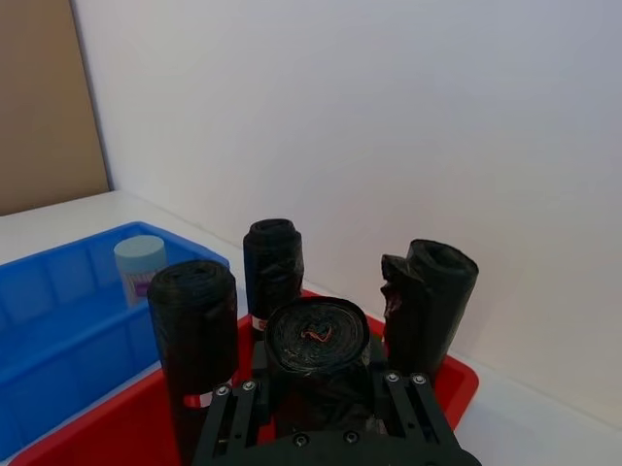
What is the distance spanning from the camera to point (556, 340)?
1.058ft

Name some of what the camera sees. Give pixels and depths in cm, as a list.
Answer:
- black rolled pack (317,359): 13.9 cm

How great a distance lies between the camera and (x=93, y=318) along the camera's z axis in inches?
16.76

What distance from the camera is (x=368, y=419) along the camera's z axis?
144 millimetres

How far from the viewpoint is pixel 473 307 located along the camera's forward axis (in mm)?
365

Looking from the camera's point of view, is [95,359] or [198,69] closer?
[95,359]

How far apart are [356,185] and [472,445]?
258 mm

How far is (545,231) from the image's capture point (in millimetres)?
301

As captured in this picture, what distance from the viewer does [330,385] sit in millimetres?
136

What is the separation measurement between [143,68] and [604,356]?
0.685 meters

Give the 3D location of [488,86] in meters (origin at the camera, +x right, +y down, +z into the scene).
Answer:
(0.140, -0.115, 0.296)

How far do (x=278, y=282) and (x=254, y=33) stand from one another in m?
0.319

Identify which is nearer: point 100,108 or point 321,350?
point 321,350

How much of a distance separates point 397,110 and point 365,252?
0.521ft

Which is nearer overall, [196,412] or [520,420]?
[196,412]

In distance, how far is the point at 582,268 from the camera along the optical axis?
0.292 m

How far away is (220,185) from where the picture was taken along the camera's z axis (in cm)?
57.6

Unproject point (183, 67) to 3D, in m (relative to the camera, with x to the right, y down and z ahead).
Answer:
(-0.179, -0.236, 0.540)
